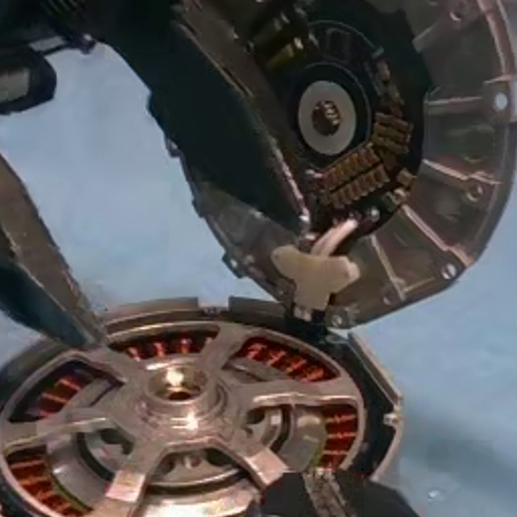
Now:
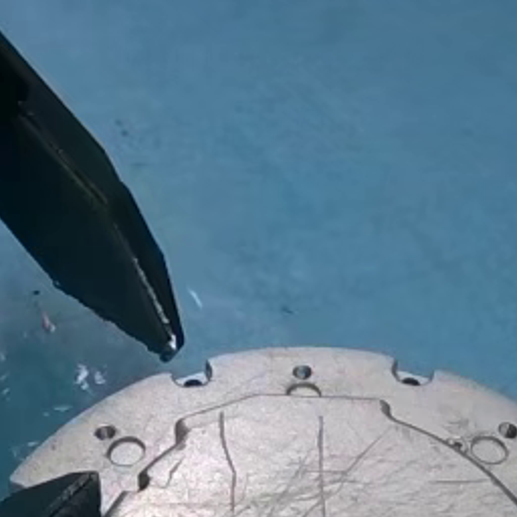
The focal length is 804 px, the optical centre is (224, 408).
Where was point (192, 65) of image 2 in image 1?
hidden
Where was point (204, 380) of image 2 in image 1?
moved
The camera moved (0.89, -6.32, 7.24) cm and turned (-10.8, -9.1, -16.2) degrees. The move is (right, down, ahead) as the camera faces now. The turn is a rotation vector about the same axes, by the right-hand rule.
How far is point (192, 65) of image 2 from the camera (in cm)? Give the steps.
Same point in image 1: hidden, so can't triangulate
Depth ≈ 29.7 cm
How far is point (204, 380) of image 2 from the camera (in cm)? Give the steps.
Same point in image 1: it moved, so can't triangulate
Depth ≈ 12.2 cm
